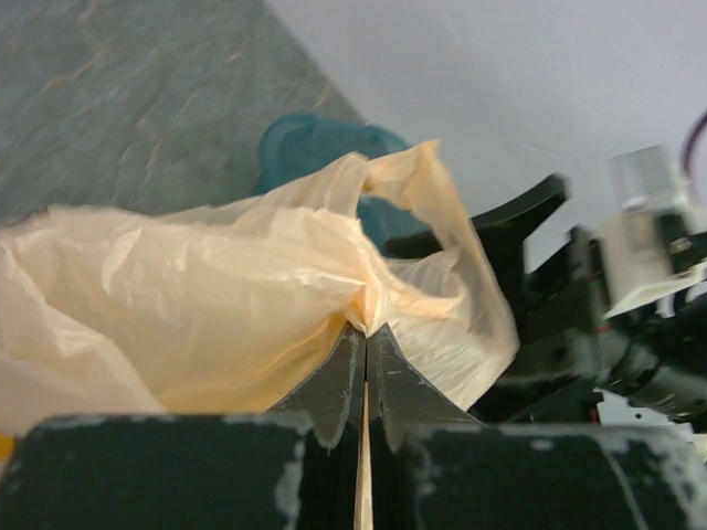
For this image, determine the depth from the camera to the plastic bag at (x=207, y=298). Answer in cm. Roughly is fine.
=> ~17 centimetres
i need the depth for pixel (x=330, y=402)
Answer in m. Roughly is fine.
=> ~0.08 metres
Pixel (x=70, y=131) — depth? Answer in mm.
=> ~400 millimetres
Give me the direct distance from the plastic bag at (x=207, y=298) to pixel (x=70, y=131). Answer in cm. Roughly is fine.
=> ~32 centimetres
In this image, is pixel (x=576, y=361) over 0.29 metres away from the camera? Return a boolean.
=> false
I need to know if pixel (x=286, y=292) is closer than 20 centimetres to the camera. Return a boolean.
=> true
